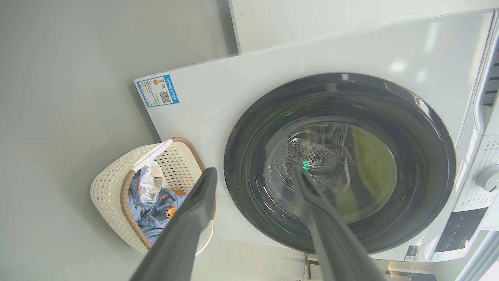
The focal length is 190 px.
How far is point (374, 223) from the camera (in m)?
0.460
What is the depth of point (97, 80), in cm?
41.5
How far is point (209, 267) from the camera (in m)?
0.798
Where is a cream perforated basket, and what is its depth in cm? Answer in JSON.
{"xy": [174, 153], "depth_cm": 50.1}
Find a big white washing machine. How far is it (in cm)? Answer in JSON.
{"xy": [363, 104], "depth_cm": 35.1}
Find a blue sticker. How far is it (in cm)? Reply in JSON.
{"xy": [156, 88], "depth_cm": 46.2}
